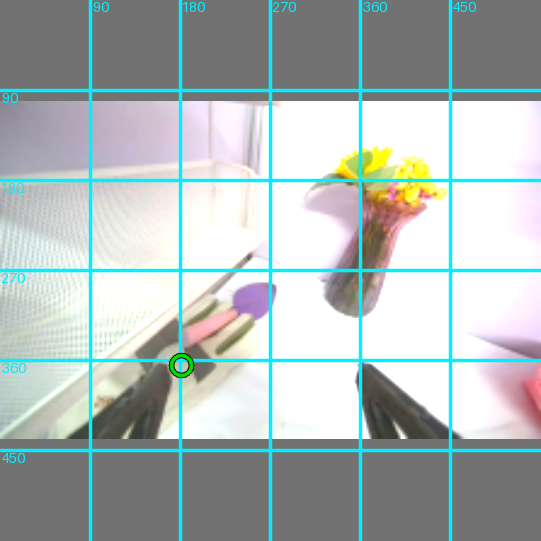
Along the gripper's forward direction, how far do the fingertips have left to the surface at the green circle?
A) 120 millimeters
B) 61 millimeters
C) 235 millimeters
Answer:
A
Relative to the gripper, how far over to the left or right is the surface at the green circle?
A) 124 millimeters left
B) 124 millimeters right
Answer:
A
